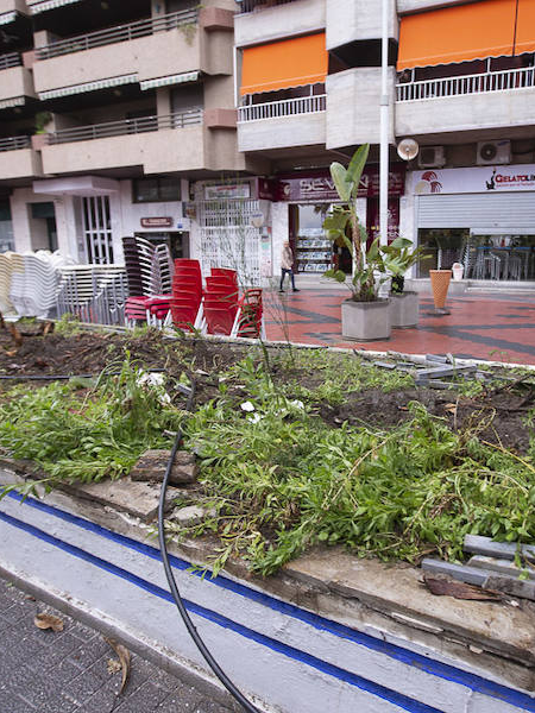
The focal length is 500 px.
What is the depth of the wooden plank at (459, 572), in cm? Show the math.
Edge pixels: (420, 563), (489, 580)
Physical size ≈ 24.4 cm
Apparent size = √((489 - 420)² + (580 - 563)²) = 71 px
Distance = focal length · physical size / apparent size = 500 · 24.4 / 71 = 171.8 cm
